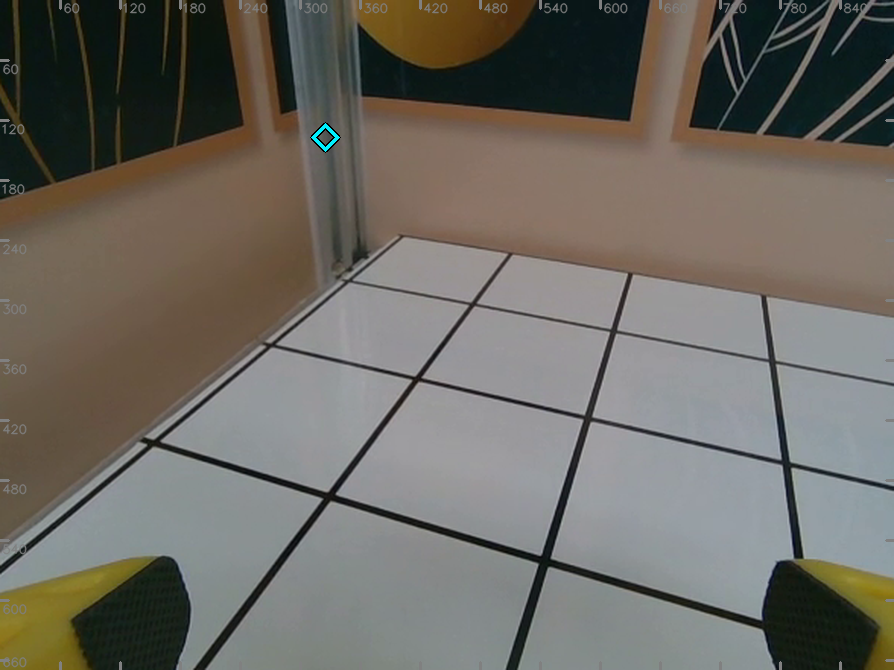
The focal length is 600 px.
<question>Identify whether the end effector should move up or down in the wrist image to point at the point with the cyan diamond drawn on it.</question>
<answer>up</answer>
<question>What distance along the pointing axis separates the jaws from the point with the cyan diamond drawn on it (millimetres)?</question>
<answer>432</answer>
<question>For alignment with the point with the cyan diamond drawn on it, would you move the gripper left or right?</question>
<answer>left</answer>
